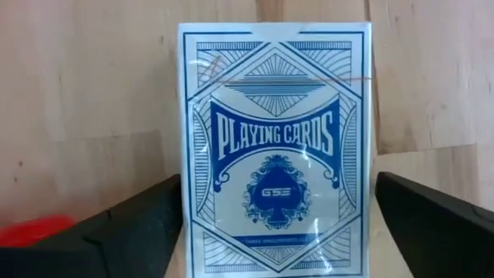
Operator: In the wrist camera image, what side-to-side and up-down translation aligns the tool tip with the blue playing-card pack at (x=276, y=153)? Round it.
Robot: 0 in left and 1 in up
